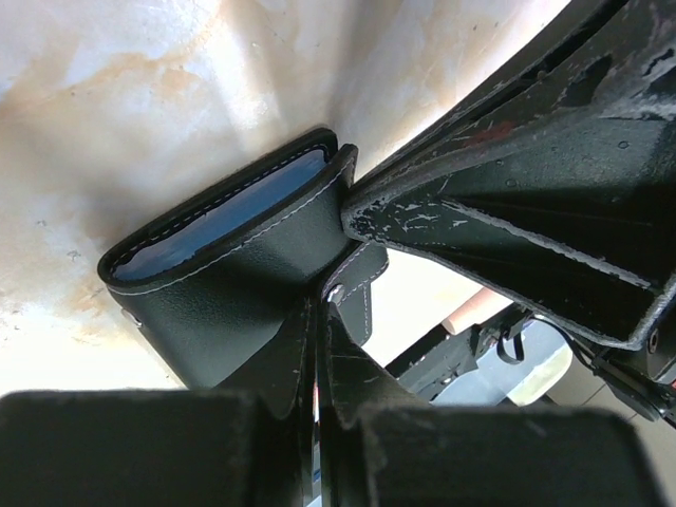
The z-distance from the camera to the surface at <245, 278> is 4.9 inches.
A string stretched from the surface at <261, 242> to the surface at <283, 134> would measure 1.2 inches.
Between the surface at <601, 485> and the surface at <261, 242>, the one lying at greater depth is the surface at <261, 242>.
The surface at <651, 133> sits 3.2 inches from the camera.
